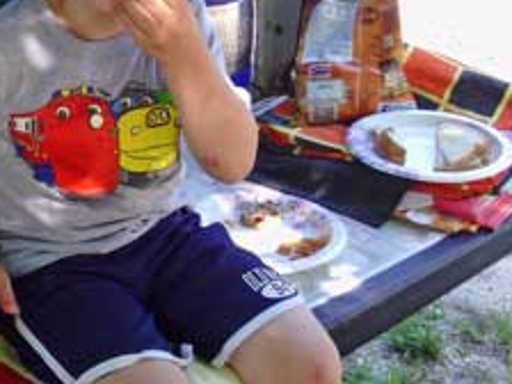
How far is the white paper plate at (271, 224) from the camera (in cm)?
238.3
